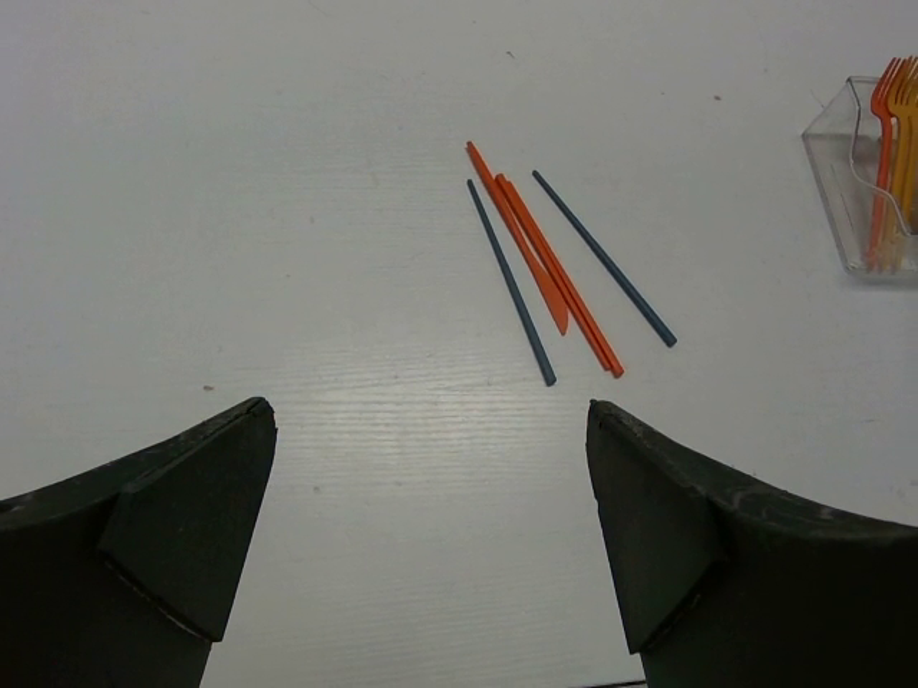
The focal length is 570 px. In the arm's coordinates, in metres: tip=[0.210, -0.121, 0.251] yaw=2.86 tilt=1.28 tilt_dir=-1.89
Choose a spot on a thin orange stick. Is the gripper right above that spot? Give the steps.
Thin orange stick: at (594, 336)
Spot straight below the gripper: (393, 514)
Offset right in the picture ≈ 0.147 m
Offset up in the picture ≈ 0.134 m
Picture right, in the arm's axes = (cos(yaw), sin(yaw)) = (cos(2.86), sin(2.86)) = (-0.961, 0.278)
Picture up, in the arm's axes = (-sin(yaw), cos(yaw)) = (-0.278, -0.961)
Move = offset right × picture right + offset up × picture up = 0.147 × (-0.961, 0.278) + 0.134 × (-0.278, -0.961) = (-0.179, -0.088) m
Goal = tip + move = (0.210, -0.121) + (-0.179, -0.088) = (0.031, -0.209) m
Distance to move = √((-0.179)² + (-0.088)²) = 0.199 m
Lined up (within 0.02 m)? 0.199 ≥ 0.02, so no
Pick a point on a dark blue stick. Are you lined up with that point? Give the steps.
Dark blue stick: at (498, 254)
Spot straight below the gripper: (393, 514)
Offset right in the picture ≈ 0.074 m
Offset up in the picture ≈ 0.201 m
Picture right, in the arm's axes = (cos(yaw), sin(yaw)) = (cos(2.86), sin(2.86)) = (-0.961, 0.278)
Picture up, in the arm's axes = (-sin(yaw), cos(yaw)) = (-0.278, -0.961)
Move = offset right × picture right + offset up × picture up = 0.074 × (-0.961, 0.278) + 0.201 × (-0.278, -0.961) = (-0.127, -0.173) m
Goal = tip + move = (0.210, -0.121) + (-0.127, -0.173) = (0.083, -0.294) m
Distance to move = √((-0.127)² + (-0.173)²) = 0.215 m
Lined up (within 0.02 m)? 0.215 ≥ 0.02, so no
